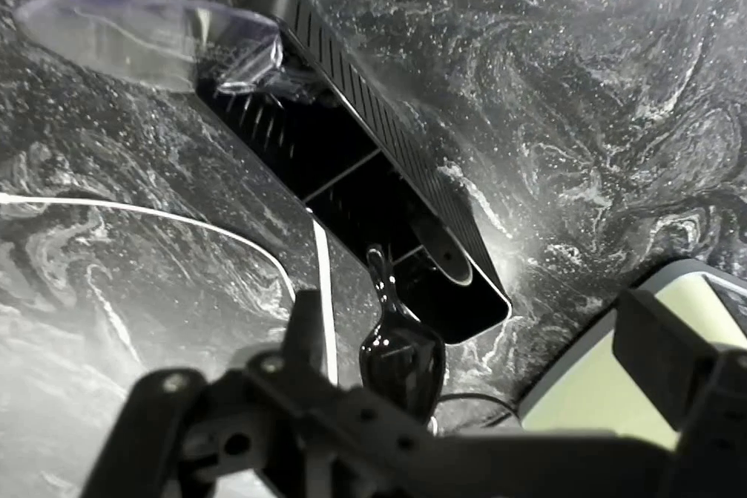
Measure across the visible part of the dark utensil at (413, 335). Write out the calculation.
True size ≈ 4.5 cm
Edge pixels: (371, 332), (440, 337)
Size in the image = √((440 - 371)² + (337 - 332)²) = 69 px
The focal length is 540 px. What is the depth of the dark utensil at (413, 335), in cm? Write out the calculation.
Distance from the camera = focal length · true size / size in the image = 540 · 4.5 / 69 = 35.2 cm
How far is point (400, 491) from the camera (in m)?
0.08
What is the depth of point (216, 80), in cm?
28.5
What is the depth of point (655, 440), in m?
0.46
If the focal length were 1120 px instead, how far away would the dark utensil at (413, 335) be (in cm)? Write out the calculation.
Distance from the camera = focal length · true size / size in the image = 1120 · 4.5 / 69 = 73.0 cm
